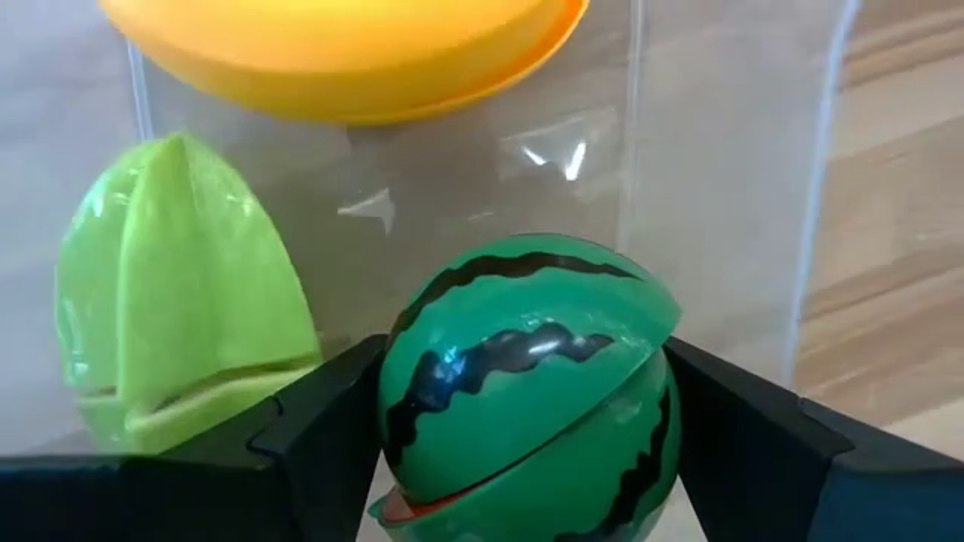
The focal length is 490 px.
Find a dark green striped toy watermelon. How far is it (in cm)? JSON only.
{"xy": [530, 401], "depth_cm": 7.2}
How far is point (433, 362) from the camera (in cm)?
7.6
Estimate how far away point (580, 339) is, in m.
0.073
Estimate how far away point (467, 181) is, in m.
0.124
